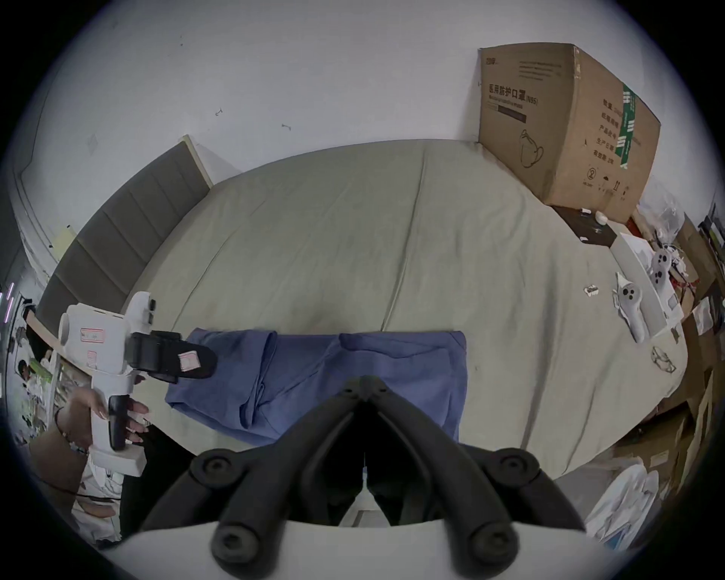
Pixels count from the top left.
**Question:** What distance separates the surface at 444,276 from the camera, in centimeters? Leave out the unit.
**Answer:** 33.8

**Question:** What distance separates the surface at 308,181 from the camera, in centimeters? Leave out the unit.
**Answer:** 65.6

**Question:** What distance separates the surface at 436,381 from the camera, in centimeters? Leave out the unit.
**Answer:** 23.1

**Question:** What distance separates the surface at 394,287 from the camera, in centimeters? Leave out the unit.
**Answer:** 33.8

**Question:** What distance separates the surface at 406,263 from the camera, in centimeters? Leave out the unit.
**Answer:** 36.6

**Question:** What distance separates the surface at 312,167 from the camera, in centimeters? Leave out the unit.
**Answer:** 74.1

